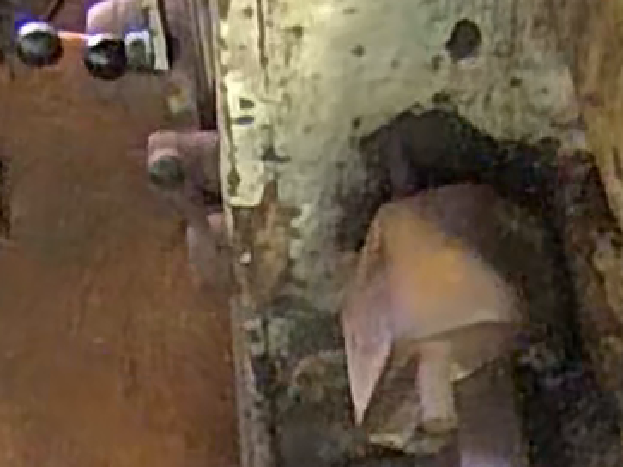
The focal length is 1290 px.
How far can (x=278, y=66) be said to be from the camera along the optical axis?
0.63 meters

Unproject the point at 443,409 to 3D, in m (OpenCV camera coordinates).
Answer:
(0.066, 0.087, 0.647)

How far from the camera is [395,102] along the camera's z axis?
654 mm

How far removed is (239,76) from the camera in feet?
2.08

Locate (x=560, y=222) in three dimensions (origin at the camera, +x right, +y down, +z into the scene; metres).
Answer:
(0.123, -0.006, 0.638)

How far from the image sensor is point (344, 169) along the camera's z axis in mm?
702

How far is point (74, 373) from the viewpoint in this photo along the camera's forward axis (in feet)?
5.78

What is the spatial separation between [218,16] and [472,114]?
0.14m

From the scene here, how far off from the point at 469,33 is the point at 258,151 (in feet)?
0.44

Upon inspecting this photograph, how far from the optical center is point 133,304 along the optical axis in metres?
1.81

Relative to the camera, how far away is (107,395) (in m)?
1.72

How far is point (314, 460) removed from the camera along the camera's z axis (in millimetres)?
924

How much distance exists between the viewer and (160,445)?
1.64 metres

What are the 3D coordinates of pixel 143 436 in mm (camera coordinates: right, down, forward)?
(-215, 259, 1655)
